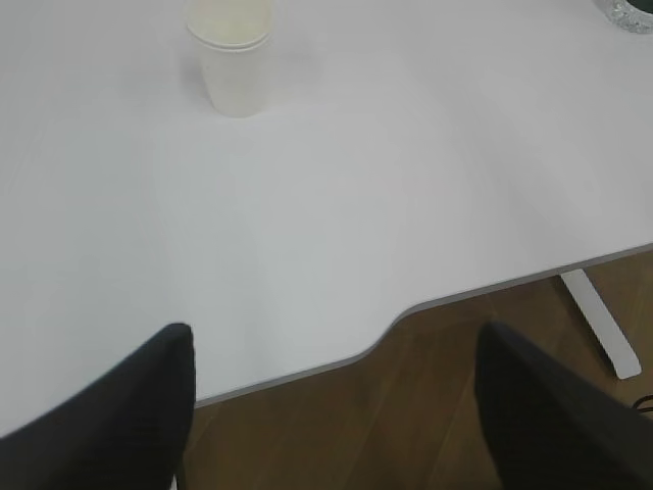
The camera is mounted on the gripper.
The depth of the white table leg @ (x=602, y=323) is 115.5cm.
The segment joining the white table leg @ (x=602, y=323) and point (x=305, y=444) has a length of 72.1cm.
In the depth comparison of point (x=601, y=316) and point (x=181, y=172), the closer one is point (x=181, y=172).
The camera sees point (x=257, y=217) at a depth of 41.4cm.
The estimated depth of point (x=98, y=82) from the camera is 48.0cm.
Point (x=305, y=444) and point (x=410, y=216) differ in depth, and the closer of them is point (x=410, y=216).
